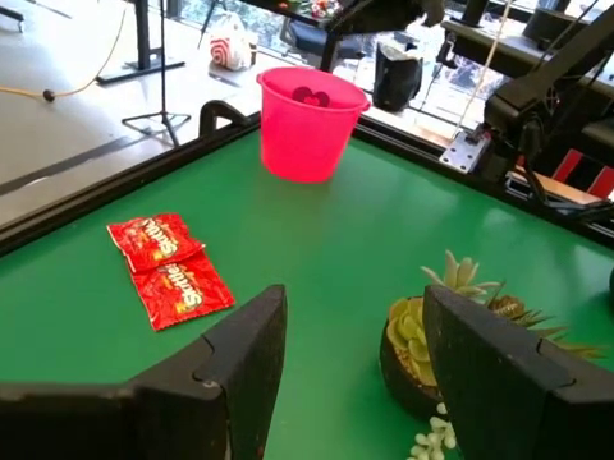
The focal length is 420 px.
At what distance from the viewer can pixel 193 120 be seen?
244.9 centimetres

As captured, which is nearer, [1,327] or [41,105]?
[1,327]

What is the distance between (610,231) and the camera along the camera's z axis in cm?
61.1

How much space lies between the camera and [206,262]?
1.350ft

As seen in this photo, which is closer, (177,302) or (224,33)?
(177,302)

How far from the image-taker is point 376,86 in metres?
3.11

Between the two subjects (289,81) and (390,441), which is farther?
(289,81)

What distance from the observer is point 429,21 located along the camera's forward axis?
0.42m

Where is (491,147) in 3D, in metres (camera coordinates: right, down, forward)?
(0.286, -0.127, 0.640)

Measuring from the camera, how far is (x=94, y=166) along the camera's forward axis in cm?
192.0

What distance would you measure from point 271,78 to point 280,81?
0.02 meters

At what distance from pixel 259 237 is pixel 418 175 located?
1.043ft

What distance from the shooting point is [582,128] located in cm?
87.3

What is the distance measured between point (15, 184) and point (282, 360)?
2.04 m

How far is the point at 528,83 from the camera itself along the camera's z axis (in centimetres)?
58.9

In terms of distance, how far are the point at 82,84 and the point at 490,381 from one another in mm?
2955

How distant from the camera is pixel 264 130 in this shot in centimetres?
56.2

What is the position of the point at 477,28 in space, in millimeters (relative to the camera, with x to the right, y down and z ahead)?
(414, -488, 1002)

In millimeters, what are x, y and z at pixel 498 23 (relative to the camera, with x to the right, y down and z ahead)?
(480, -519, 1038)

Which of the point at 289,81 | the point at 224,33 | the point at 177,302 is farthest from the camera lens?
the point at 224,33

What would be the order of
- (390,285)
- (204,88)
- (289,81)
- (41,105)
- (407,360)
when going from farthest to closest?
(204,88)
(41,105)
(289,81)
(390,285)
(407,360)

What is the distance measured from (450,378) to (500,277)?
18.06 inches

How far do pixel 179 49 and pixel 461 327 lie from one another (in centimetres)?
370.9
